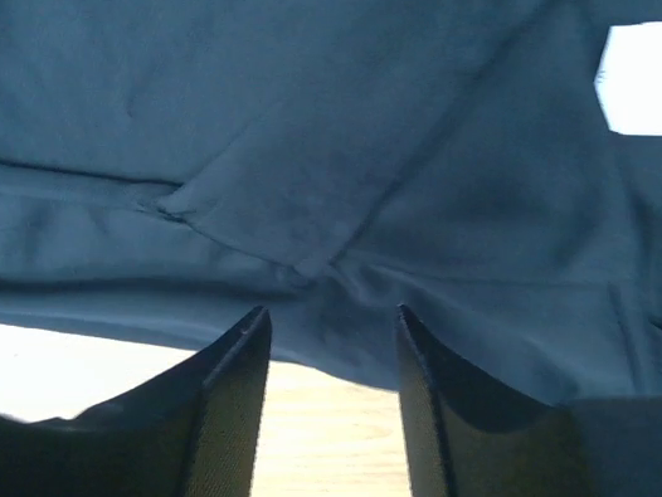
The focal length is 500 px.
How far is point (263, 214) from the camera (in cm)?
19.9
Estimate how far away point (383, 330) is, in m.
0.216
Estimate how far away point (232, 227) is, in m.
0.205
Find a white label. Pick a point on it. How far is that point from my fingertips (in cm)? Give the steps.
Where the fingertips would meet: at (329, 316), depth ≈ 14.9 cm
White label: at (652, 78), depth ≈ 14.4 cm
Ahead = object depth - fingertip depth = 14.4 - 14.9 = -0.5 cm
Right of the fingertips ≈ 9.5 cm
Down from the fingertips ≈ -7.0 cm
Straight-line distance = sqrt(ahead^2 + right^2 + down^2) = sqrt((-0.5)^2 + 9.5^2 + (-7.0)^2) = 11.8 cm
